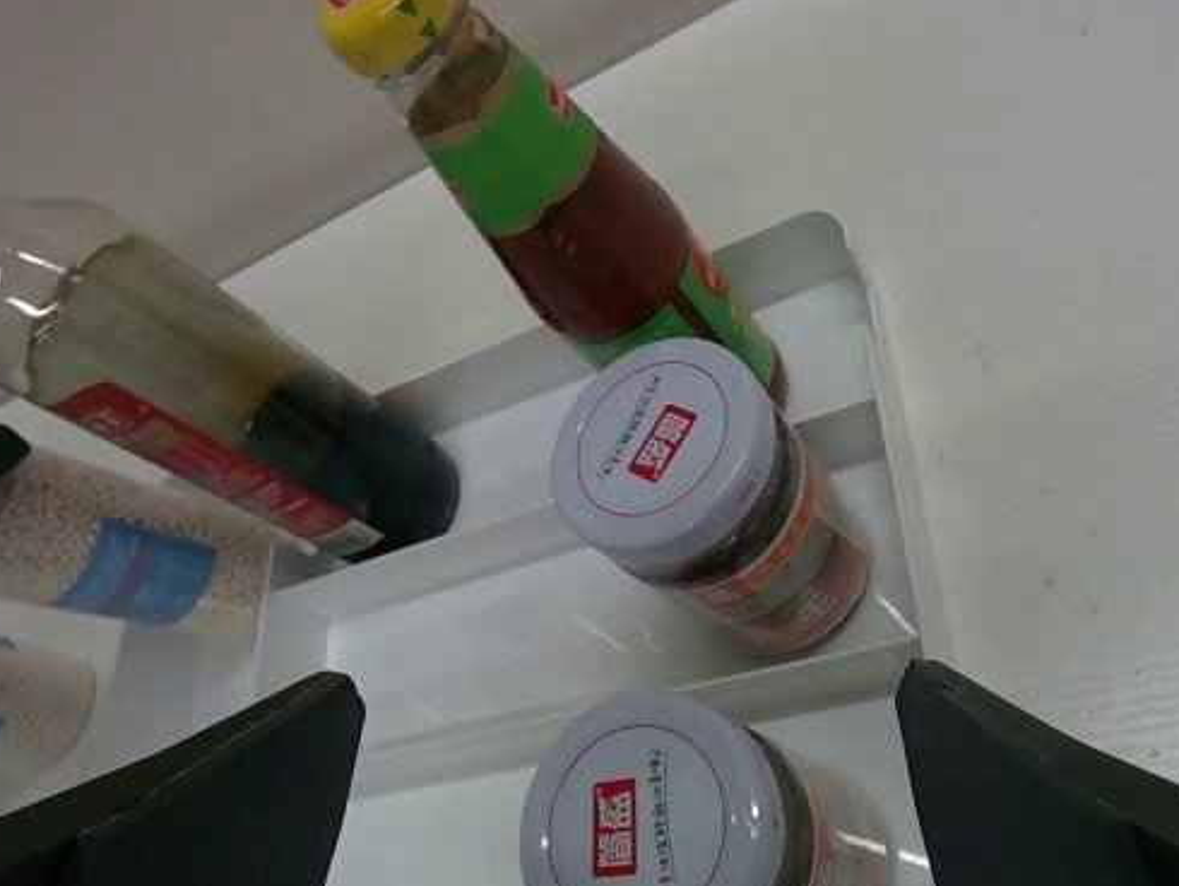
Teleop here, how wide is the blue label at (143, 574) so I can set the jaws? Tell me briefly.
Just about 45 millimetres.

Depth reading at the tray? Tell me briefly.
374 millimetres, roughly.

